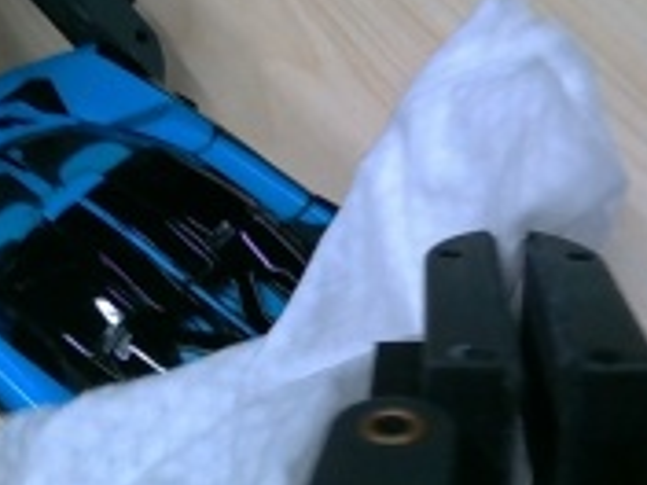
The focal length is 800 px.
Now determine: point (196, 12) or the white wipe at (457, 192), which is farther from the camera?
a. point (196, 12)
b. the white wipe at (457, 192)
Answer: a
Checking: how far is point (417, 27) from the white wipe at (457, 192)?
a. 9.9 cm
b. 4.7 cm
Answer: a
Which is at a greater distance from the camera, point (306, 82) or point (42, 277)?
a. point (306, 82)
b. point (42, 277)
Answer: a
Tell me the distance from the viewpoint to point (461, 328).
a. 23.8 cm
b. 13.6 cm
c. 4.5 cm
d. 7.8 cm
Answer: d
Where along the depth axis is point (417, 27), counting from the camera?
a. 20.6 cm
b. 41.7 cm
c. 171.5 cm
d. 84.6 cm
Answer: a
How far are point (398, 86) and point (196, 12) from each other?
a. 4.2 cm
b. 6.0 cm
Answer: b
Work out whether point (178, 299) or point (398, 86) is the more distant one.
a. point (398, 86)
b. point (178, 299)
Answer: a
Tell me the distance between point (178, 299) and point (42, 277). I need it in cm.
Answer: 2.6 cm
